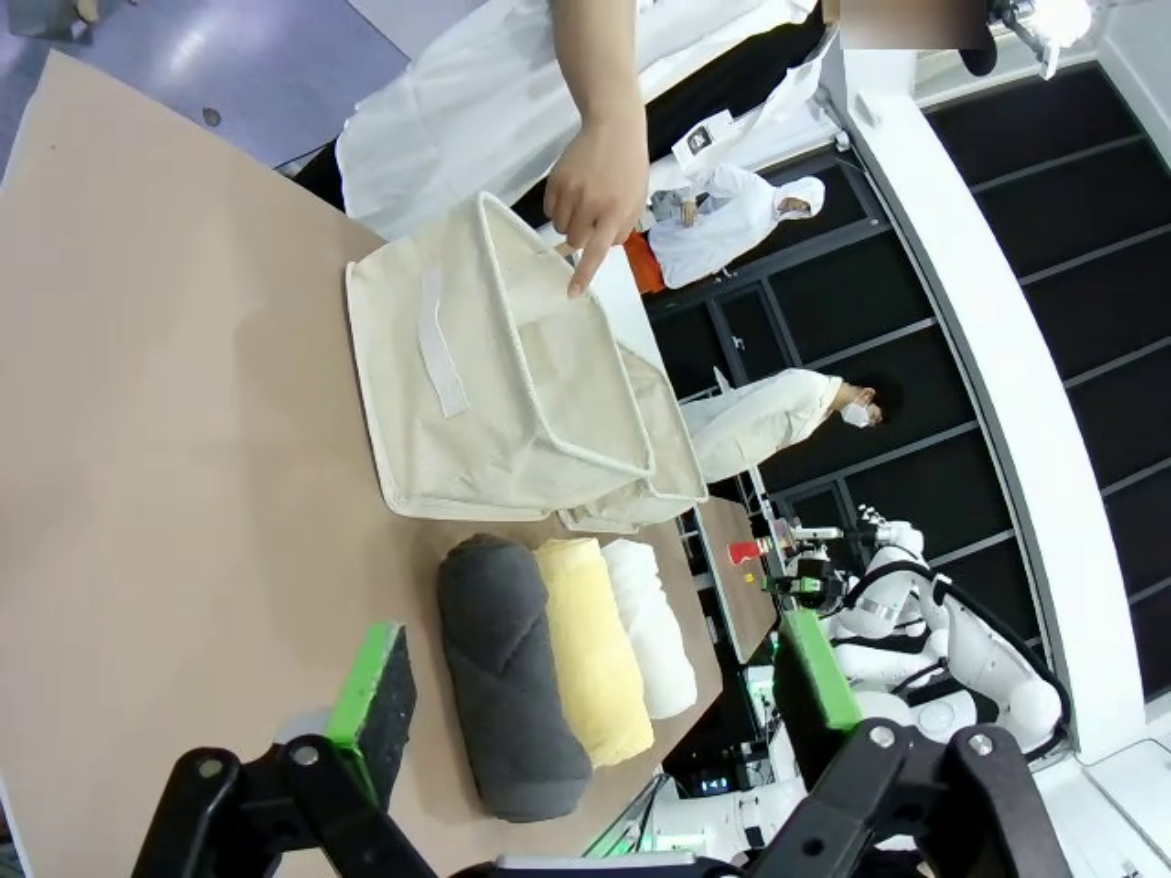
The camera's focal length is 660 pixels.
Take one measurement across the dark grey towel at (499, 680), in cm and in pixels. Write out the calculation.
True span ≈ 7.1 cm
Endpoints: (455, 692), (553, 666)
Span in pixels = √((553 − 455)² + (692 − 666)²) = 101 px
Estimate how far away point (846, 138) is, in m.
3.914
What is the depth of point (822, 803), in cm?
8.2
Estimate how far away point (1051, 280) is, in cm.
335.3
